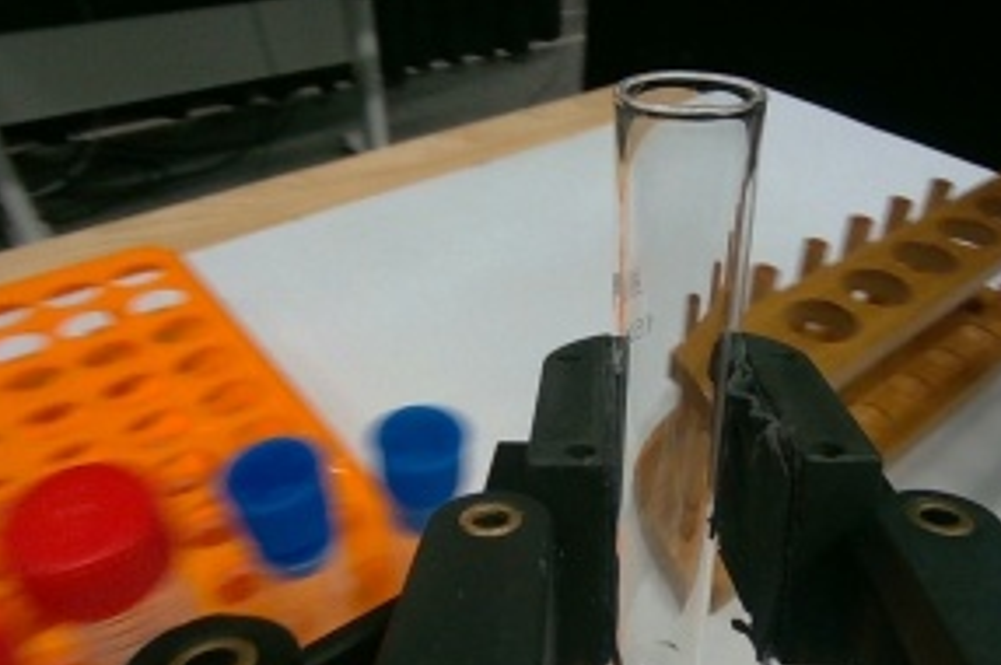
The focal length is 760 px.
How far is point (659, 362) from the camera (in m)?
0.081
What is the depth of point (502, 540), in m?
0.069
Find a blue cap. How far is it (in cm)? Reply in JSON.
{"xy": [274, 477], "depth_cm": 11.7}
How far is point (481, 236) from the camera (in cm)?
41.7
